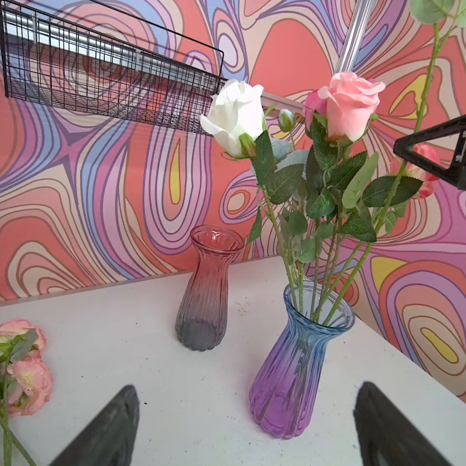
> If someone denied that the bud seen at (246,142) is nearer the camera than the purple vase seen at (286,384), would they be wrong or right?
wrong
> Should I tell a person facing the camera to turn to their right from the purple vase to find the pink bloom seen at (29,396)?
yes
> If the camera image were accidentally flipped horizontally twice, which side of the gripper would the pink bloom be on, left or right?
left
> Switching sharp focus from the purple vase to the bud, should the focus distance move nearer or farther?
nearer
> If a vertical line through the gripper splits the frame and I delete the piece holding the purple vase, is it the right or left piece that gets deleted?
right
